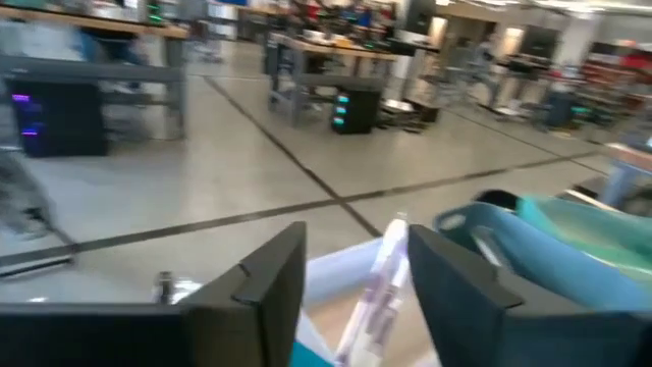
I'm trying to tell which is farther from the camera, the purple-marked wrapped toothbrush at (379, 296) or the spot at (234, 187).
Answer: the spot at (234, 187)
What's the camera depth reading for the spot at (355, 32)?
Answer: about 3.96 metres
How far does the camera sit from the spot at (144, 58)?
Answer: about 2.88 metres
